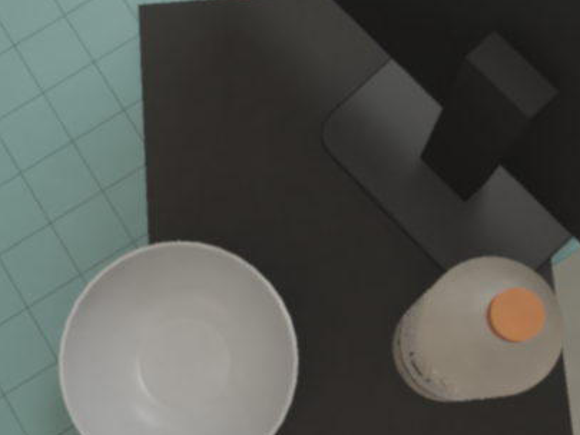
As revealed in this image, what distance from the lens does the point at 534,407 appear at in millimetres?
920

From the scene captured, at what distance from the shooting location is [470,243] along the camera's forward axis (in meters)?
0.935

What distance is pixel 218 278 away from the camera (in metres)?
0.916

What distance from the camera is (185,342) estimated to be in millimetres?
928

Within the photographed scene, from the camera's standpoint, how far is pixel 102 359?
2.991ft

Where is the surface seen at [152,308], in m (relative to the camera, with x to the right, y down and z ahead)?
(-0.118, 0.078, 0.929)

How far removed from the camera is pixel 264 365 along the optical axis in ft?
2.987

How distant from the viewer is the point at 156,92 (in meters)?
0.972

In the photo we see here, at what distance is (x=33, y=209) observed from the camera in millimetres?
956

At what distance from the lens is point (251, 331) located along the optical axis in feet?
3.017
